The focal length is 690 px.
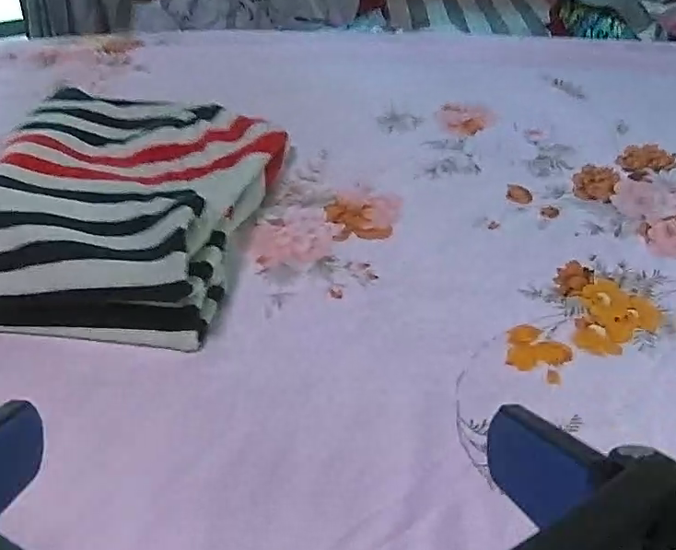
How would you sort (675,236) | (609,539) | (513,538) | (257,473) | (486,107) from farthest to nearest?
(486,107)
(675,236)
(257,473)
(513,538)
(609,539)

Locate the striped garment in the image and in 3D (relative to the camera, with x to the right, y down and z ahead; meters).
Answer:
(109, 226), at (-0.145, -0.031, 0.417)

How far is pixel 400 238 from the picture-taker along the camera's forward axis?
1.556 feet

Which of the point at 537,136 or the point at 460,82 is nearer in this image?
the point at 537,136

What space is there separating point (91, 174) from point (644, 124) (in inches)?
19.34

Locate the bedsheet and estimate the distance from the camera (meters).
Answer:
(468, 266), 0.446 meters

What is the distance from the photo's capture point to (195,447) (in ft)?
1.10

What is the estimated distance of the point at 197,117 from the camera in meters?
0.55

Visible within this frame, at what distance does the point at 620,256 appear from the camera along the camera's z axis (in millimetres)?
445

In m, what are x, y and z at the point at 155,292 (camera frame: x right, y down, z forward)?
(-0.102, 0.010, 0.374)

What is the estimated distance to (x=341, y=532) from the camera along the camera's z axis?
0.969ft

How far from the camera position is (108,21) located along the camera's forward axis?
2.03 m

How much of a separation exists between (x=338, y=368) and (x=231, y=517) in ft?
0.35

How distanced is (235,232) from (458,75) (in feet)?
1.10

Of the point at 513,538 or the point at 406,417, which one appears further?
the point at 406,417

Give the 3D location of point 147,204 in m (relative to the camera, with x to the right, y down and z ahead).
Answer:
(-0.124, -0.046, 0.433)

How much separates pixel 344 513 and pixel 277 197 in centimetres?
27.5

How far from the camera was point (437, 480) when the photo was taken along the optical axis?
1.033 ft

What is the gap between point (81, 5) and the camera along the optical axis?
1.94m
